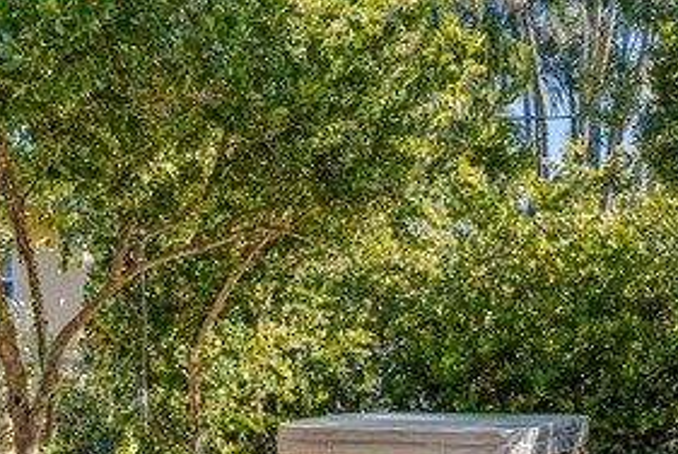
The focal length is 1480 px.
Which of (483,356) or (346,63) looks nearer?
(346,63)

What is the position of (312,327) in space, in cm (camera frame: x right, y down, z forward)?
(-18, 69, 1022)

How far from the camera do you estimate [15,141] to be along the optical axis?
7.25m

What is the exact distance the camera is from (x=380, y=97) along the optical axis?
719cm

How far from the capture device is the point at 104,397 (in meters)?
10.0

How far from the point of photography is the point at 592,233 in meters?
10.4

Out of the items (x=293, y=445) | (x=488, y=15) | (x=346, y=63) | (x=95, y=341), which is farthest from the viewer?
(x=488, y=15)

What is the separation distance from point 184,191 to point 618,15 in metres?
21.5

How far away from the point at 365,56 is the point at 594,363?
4.06m

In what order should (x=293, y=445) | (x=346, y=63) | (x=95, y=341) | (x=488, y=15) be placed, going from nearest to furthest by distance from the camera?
(x=346, y=63) < (x=293, y=445) < (x=95, y=341) < (x=488, y=15)

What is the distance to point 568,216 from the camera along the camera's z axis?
1055 cm

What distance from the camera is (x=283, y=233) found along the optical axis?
8.18 metres

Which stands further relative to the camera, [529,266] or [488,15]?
[488,15]

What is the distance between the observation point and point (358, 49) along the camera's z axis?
716cm

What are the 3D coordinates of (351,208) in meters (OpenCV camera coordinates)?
(0.06, -0.09, 7.39)

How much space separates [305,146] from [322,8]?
668 millimetres

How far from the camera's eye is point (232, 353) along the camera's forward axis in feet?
32.1

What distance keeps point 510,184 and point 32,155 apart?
406 centimetres

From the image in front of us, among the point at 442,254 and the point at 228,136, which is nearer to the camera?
the point at 228,136

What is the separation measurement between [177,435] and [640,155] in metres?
4.11

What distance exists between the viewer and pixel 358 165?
7.18 m

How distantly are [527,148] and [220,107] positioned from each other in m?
1.91

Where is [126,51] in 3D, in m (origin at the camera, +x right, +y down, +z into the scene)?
(-0.87, -0.72, 6.24)
